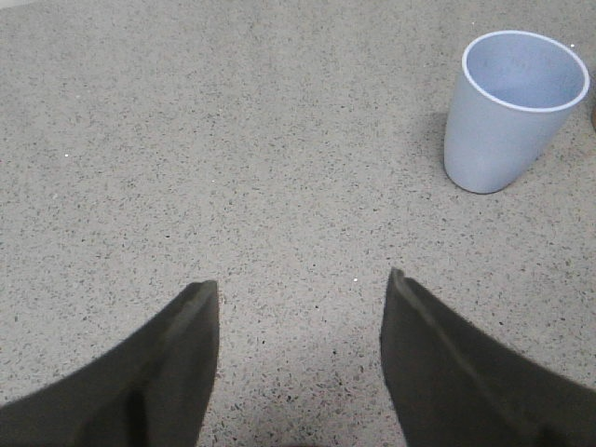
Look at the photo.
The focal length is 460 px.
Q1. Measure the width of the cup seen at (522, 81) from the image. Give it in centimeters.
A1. That'd be about 7.3 cm.

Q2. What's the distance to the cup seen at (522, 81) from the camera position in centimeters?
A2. That's 33.8 cm.

